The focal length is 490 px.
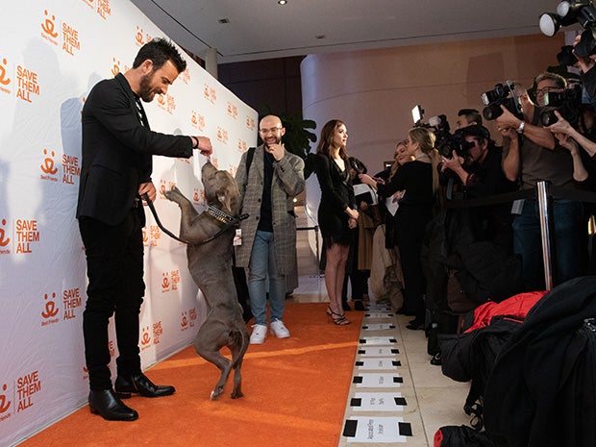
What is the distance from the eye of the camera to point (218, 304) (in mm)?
2567

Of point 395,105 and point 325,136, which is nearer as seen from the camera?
point 325,136

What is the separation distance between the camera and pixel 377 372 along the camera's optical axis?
9.44ft

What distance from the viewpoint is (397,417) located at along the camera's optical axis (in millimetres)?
2158

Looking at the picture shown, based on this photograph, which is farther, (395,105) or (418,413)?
(395,105)

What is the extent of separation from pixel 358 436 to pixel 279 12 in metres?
4.57

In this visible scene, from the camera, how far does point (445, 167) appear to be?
10.6 feet

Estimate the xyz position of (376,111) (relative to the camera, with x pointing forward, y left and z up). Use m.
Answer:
(10.51, -1.69, 2.40)

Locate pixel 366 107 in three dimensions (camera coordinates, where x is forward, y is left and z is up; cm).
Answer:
(1058, -149, 252)

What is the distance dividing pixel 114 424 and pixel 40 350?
48 centimetres

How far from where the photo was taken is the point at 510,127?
270 centimetres

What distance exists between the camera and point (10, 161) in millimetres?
2147

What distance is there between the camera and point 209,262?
2.67 meters

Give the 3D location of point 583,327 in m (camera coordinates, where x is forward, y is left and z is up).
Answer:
(1.33, -0.79, -0.29)

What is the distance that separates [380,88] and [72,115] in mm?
8750

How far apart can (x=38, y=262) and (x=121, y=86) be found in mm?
924

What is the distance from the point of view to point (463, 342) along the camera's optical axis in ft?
6.16

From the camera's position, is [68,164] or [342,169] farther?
[342,169]

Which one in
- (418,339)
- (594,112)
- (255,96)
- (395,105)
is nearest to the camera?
(594,112)

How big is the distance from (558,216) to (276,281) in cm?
220

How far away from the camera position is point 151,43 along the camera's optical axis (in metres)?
2.52

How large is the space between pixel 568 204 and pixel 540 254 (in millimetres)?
315

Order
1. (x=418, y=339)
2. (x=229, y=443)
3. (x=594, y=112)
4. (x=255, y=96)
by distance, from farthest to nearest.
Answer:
(x=255, y=96) > (x=418, y=339) > (x=594, y=112) > (x=229, y=443)
